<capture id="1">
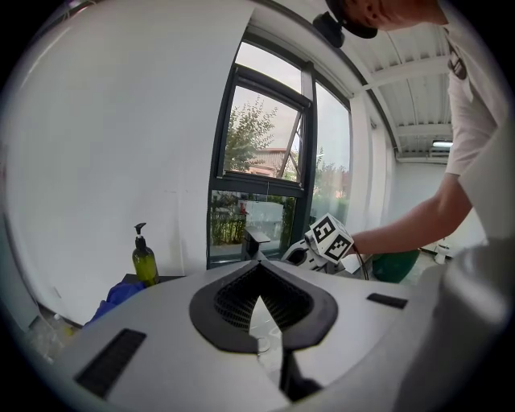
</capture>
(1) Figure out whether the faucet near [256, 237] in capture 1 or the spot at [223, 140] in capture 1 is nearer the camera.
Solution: faucet near [256, 237] in capture 1
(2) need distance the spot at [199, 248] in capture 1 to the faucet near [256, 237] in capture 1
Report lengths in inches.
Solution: 10.8
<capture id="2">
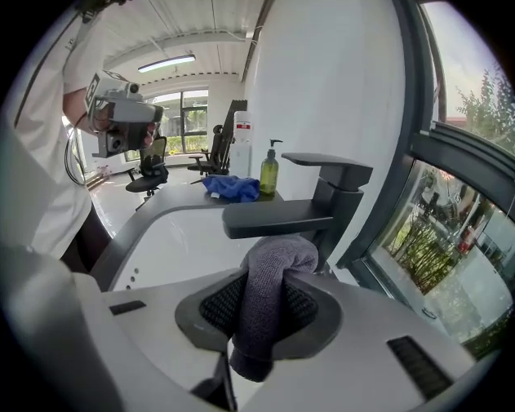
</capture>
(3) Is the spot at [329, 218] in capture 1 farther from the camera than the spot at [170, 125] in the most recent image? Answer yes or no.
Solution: No.
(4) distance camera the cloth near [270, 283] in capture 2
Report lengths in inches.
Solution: 3.0
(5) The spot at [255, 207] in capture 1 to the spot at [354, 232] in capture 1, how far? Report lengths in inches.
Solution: 49.6
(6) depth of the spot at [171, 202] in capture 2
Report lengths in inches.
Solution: 14.1
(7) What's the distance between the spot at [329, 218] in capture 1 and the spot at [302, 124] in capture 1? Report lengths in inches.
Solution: 40.4
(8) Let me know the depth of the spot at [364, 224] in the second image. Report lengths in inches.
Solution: 15.1
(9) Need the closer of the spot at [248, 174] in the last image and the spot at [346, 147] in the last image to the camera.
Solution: spot at [346, 147] in the last image
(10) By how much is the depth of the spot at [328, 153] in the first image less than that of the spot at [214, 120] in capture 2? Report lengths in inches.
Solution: 74.4
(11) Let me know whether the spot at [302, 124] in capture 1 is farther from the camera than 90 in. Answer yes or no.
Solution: No.
